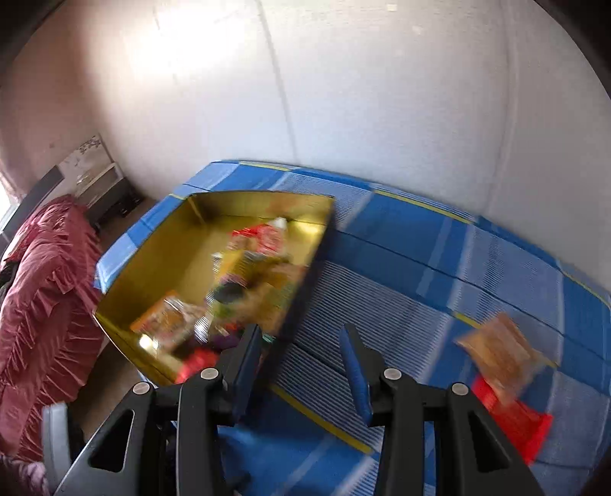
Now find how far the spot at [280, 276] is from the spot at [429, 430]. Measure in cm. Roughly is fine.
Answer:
21
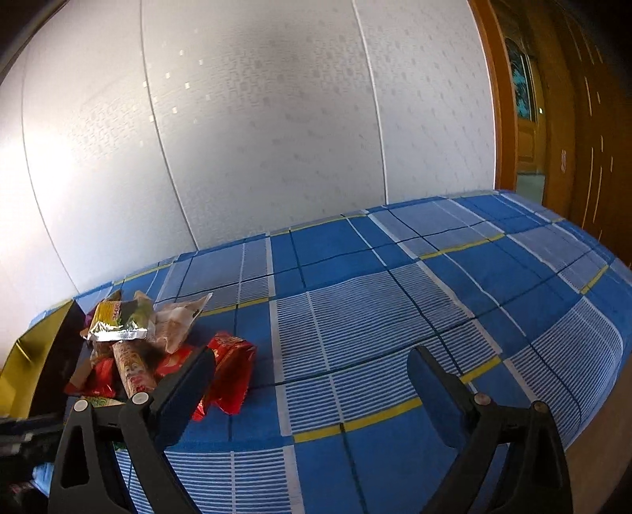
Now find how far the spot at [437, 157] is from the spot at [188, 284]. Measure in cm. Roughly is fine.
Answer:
54
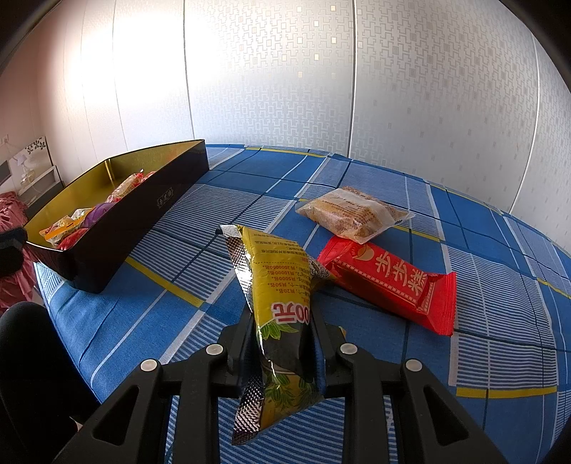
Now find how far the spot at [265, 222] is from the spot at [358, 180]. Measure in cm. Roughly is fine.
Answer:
16
